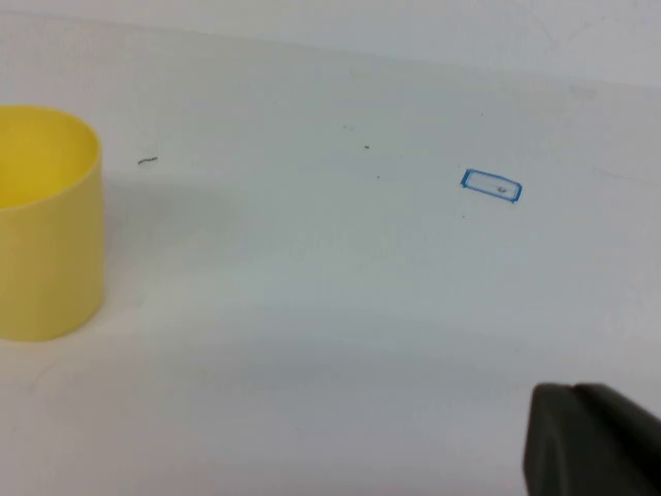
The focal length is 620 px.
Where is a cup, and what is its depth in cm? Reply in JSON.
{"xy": [45, 222], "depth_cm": 25.0}
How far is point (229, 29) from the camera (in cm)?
53.1
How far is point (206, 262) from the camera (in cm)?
33.5
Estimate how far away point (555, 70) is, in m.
0.544
